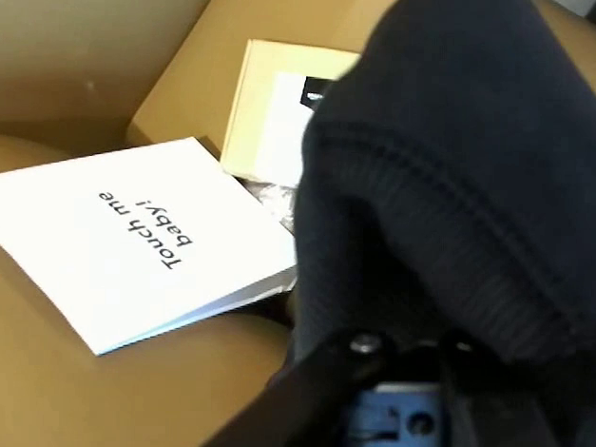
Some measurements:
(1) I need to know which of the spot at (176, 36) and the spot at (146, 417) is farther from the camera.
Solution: The more distant is the spot at (176, 36).
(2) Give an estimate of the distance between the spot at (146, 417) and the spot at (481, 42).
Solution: It comes to 54.3 cm.
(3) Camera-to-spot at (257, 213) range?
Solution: 85.4 cm.
